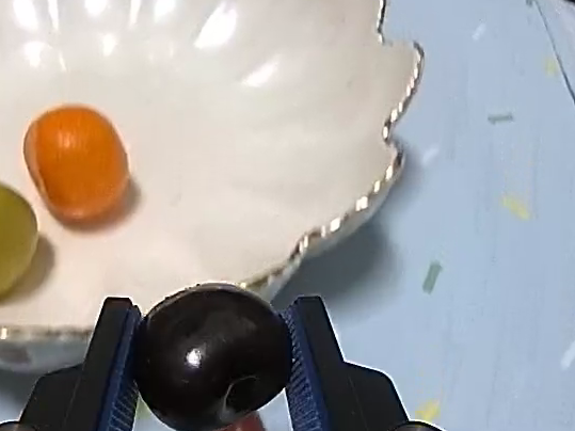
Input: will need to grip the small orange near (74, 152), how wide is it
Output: Roughly 4 cm.
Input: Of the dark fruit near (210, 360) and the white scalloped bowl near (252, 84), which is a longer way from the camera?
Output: The white scalloped bowl is further away.
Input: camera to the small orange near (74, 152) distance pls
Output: Looks like 24 cm.
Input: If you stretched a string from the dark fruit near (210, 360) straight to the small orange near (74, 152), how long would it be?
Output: Around 15 cm, point to point.
